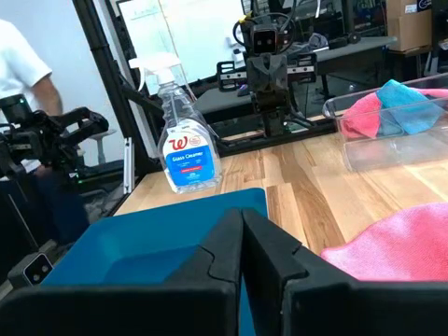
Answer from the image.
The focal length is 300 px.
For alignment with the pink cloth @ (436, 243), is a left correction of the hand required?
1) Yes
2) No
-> 2
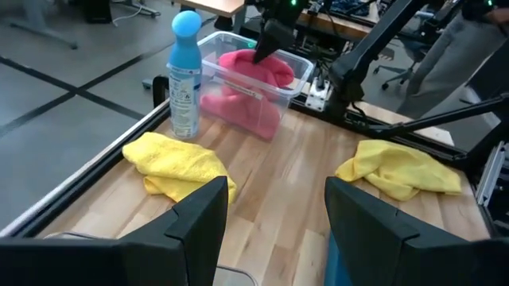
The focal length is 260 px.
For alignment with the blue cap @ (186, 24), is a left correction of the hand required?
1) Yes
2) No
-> 1
